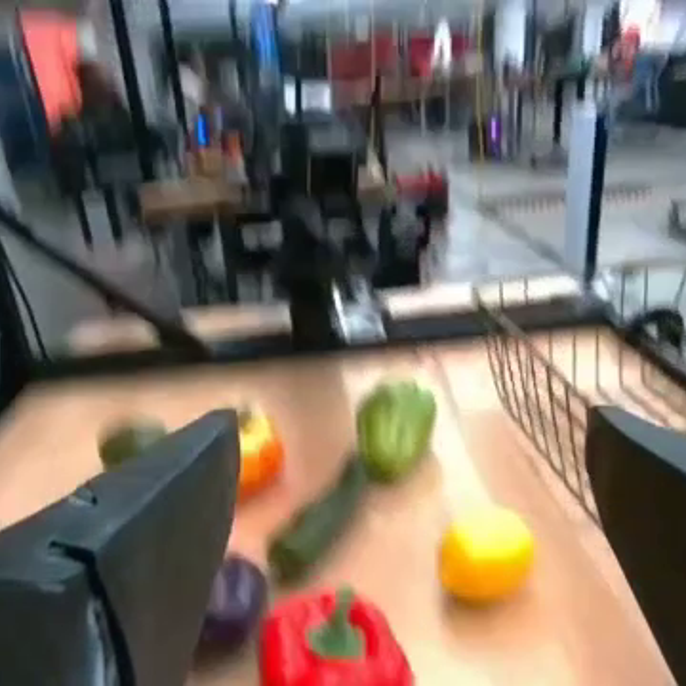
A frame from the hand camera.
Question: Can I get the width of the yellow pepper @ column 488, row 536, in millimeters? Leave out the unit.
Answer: 60

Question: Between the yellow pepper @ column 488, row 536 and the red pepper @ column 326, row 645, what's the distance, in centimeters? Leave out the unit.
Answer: 14.4

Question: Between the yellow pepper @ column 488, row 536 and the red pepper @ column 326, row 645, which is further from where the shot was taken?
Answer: yellow pepper

